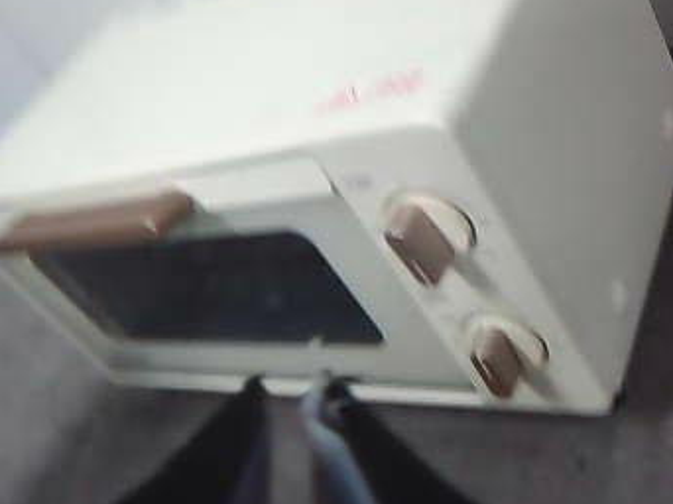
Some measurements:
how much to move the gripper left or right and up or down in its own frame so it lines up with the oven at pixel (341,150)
Right 1.7 cm / down 2.4 cm.
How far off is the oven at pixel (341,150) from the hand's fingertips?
22.5 cm.
